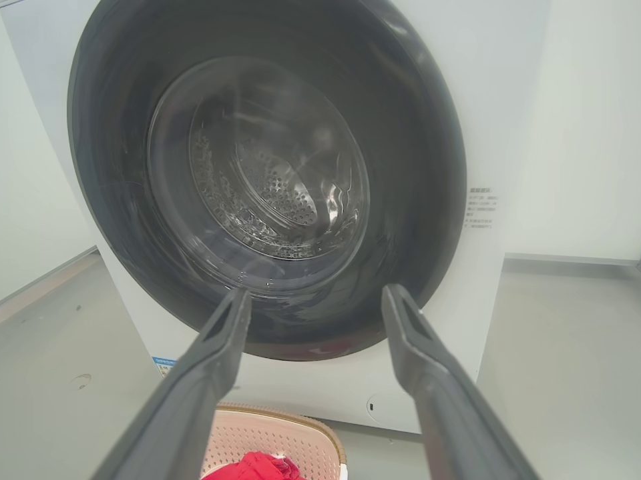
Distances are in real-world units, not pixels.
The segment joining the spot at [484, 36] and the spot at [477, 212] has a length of 0.147 m.
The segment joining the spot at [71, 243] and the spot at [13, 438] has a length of 0.702 m.
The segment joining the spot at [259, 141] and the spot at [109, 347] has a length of 0.675 m.
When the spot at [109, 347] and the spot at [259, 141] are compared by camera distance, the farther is the spot at [109, 347].
